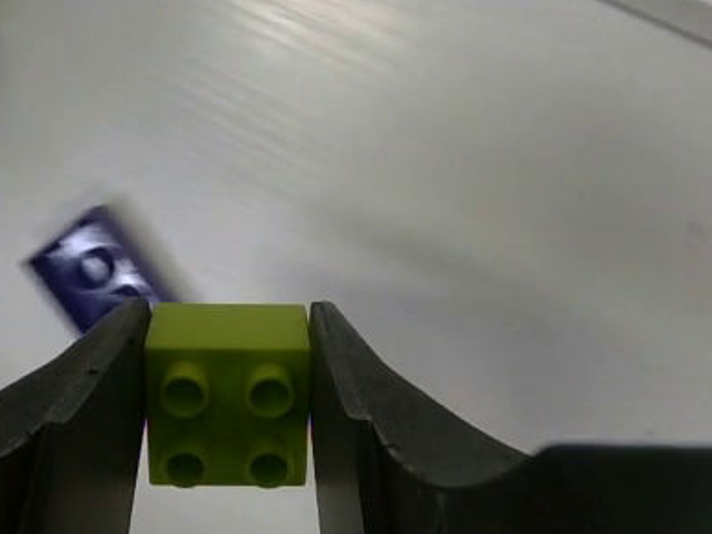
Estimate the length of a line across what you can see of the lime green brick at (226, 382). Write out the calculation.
True span ≈ 3.3 cm
Opposite edges: (225, 482), (228, 305)
Span in the image = sqrt((228 - 225)^2 + (482 - 305)^2) = 177 px
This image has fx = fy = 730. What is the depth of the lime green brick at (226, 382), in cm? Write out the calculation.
Distance = focal length * true span / span in the image = 730 * 3.3 / 177 = 13.6 cm
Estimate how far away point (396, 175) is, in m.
0.215
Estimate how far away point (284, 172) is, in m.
0.223
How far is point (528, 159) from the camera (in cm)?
20.5
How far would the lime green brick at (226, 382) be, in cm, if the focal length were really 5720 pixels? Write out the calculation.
Distance = focal length * true span / span in the image = 5720 * 3.3 / 177 = 106.6 cm
